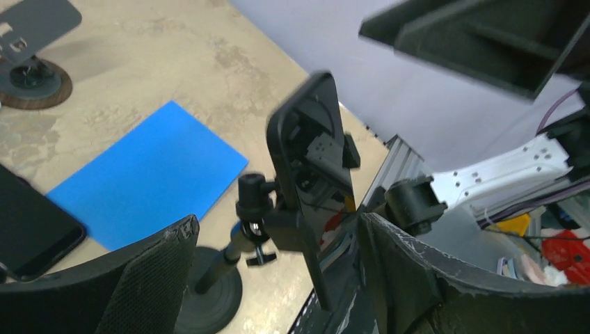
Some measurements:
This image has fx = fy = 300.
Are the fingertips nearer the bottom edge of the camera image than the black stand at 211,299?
no
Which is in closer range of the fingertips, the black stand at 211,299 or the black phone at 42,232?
the black stand
